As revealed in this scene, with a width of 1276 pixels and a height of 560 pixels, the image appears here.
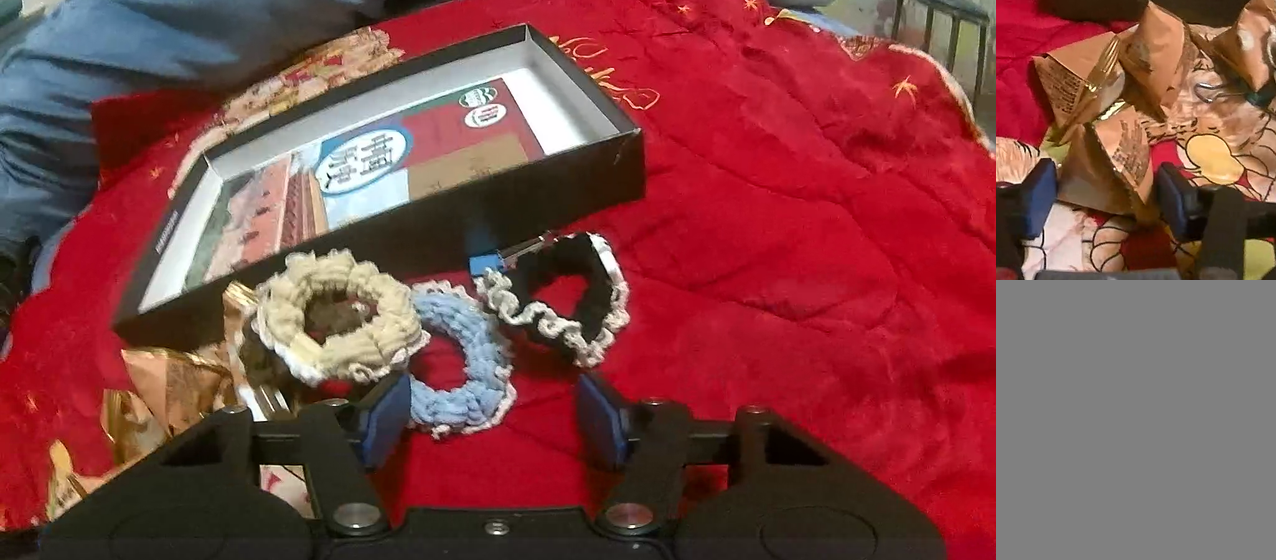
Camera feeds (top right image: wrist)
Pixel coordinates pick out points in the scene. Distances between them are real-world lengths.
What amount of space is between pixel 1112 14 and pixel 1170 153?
3.78 inches

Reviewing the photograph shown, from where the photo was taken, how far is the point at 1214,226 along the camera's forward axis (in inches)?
3.35

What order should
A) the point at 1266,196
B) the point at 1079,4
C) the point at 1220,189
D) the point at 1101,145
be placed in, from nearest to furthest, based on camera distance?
1. the point at 1220,189
2. the point at 1101,145
3. the point at 1266,196
4. the point at 1079,4

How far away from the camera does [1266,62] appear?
0.19m

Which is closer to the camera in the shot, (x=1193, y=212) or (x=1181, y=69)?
(x=1193, y=212)

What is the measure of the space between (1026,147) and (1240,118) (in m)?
0.11

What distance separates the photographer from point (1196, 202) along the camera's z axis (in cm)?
10.6

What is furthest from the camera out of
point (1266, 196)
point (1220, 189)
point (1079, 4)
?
point (1079, 4)

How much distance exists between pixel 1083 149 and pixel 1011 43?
0.11 metres

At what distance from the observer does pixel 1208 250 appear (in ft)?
0.25

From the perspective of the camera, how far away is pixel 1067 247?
160 millimetres

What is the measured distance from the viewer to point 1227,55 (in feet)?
0.68

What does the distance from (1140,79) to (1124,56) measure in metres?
0.01

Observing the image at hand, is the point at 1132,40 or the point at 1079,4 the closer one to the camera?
the point at 1132,40

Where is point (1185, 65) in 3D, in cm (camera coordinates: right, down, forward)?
(2.6, -3.8, 19.2)

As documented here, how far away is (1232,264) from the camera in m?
0.07

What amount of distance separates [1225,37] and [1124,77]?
0.211ft

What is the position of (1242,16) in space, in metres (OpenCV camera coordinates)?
(0.061, -0.068, 0.199)

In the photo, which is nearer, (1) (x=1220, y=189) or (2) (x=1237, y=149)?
(1) (x=1220, y=189)

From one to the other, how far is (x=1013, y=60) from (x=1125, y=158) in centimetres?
11.0

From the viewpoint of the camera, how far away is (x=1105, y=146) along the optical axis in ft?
0.42

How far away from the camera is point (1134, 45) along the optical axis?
18.2 centimetres

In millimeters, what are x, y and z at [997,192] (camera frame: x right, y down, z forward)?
(-36, 15, 95)
